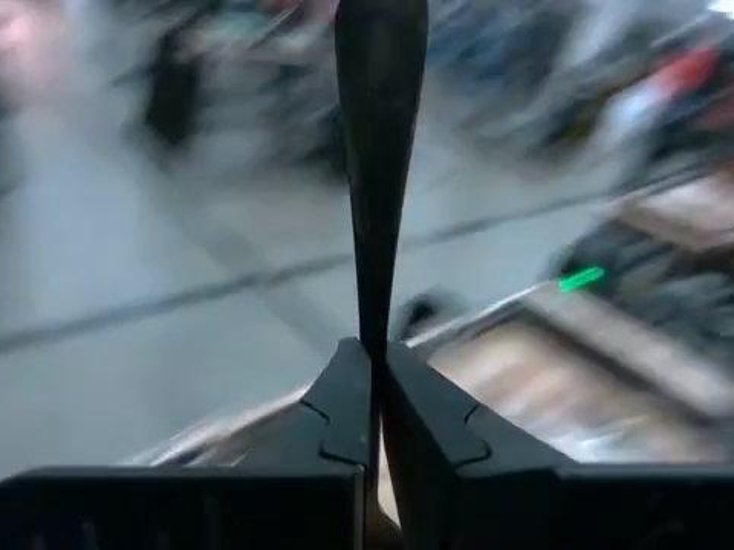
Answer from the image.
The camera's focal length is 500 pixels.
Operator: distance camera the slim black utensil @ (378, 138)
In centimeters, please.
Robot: 8
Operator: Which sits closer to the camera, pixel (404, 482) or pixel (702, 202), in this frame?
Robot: pixel (404, 482)
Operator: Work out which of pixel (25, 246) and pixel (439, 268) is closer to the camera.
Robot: pixel (25, 246)
